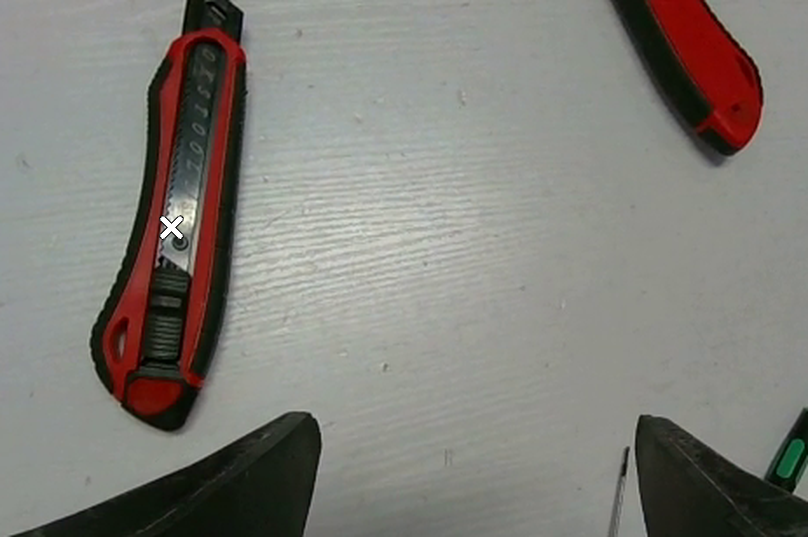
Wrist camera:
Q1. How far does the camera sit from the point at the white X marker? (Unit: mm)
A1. 242 millimeters

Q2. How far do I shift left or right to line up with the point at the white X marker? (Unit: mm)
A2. left 111 millimeters

